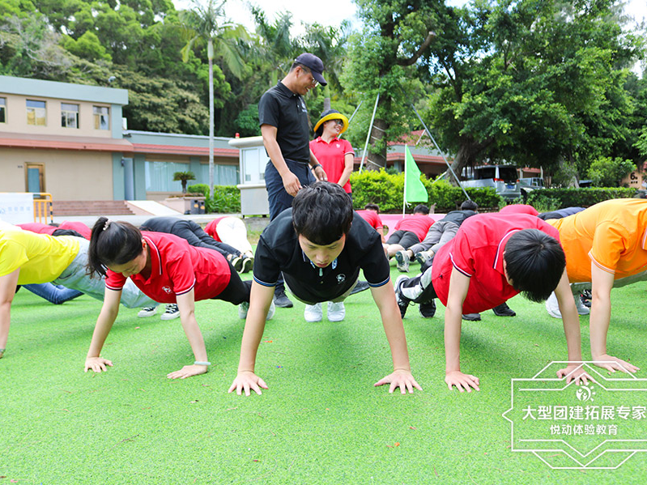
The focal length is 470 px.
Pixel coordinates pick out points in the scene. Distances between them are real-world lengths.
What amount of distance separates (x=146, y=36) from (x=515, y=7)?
77.7 feet

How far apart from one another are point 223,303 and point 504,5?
42.6ft

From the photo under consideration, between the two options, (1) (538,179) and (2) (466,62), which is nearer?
(2) (466,62)

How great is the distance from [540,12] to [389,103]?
15.8ft

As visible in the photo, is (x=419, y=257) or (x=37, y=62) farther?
(x=37, y=62)

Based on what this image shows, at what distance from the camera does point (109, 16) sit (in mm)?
28325

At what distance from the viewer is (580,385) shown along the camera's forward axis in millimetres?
2192

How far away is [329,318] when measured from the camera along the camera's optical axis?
12.0 feet

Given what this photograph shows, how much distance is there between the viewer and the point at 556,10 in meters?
13.2

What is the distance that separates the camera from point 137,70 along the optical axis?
28886mm

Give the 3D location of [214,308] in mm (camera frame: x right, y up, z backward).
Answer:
(-993, -608, -4306)

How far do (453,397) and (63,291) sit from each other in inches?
160

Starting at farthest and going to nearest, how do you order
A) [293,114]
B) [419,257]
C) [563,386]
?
[419,257] > [293,114] > [563,386]

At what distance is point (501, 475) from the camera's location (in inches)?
61.8

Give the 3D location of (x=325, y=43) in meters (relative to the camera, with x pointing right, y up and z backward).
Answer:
(0.12, 9.48, -22.38)

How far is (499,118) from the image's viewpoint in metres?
13.4

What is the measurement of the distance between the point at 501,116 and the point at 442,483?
13.6m

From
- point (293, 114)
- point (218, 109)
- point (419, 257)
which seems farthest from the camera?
point (218, 109)

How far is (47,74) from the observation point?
25468 millimetres

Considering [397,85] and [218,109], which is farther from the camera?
[218,109]

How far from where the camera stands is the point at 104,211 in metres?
22.2

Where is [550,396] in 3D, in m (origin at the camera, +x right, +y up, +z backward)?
(1.03, -0.70, -2.15)

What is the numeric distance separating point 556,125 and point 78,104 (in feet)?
67.9
